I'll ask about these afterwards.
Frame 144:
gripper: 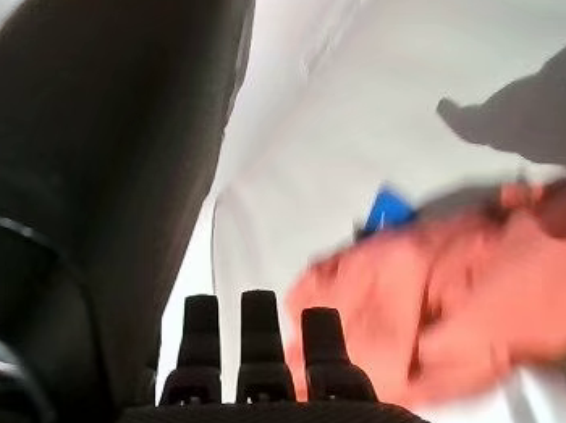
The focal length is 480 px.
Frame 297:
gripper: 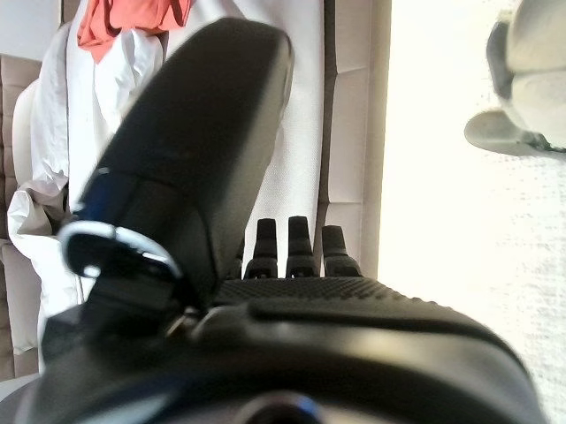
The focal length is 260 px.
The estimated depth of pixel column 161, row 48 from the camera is 43.5 centimeters.
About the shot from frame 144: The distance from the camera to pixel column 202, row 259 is 69.1 centimeters.
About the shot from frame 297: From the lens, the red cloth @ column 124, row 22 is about 42.6 centimeters away.
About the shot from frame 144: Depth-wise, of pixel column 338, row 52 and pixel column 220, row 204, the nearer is pixel column 338, row 52.
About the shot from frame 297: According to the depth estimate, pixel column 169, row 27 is 41.9 centimeters from the camera.
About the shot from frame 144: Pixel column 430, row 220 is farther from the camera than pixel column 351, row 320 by 6.6 centimeters.
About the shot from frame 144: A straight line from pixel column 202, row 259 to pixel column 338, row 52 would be 31.1 centimeters long.
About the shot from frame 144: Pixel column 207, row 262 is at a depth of 67.8 centimeters.
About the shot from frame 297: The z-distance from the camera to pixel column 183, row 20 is 41.1 centimeters.
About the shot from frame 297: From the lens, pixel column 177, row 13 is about 40.7 centimeters away.
